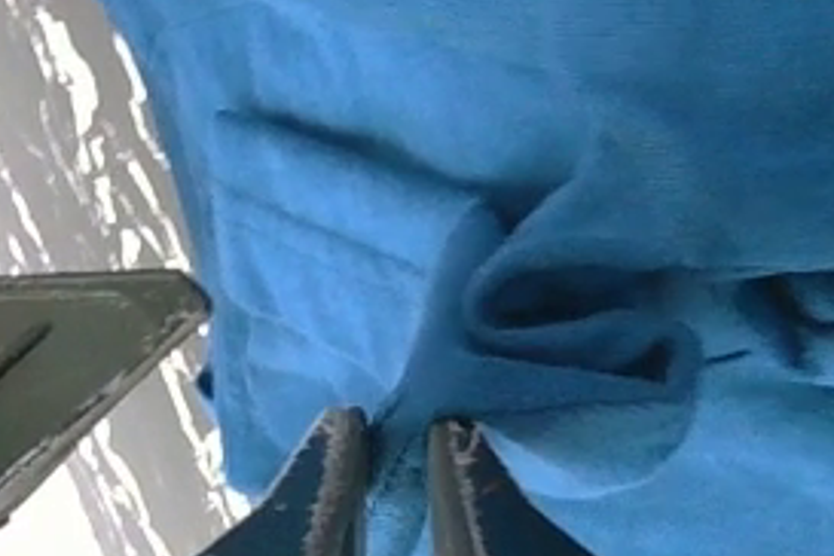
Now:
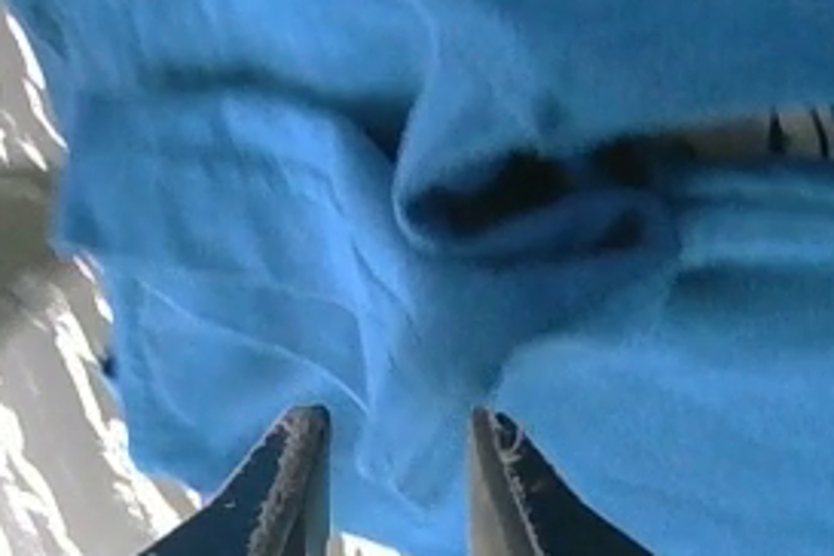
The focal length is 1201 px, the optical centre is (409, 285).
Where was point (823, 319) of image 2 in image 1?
out of view
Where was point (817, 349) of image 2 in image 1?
out of view
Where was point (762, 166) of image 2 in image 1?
out of view
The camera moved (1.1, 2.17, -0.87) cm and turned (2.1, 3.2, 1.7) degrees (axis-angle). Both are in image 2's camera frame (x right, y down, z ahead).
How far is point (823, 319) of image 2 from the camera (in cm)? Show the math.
Match in image 1: out of view, so can't triangulate
Depth ~ 17.2 cm
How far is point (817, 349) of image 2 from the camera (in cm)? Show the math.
Match in image 1: out of view, so can't triangulate
Depth ~ 17.5 cm
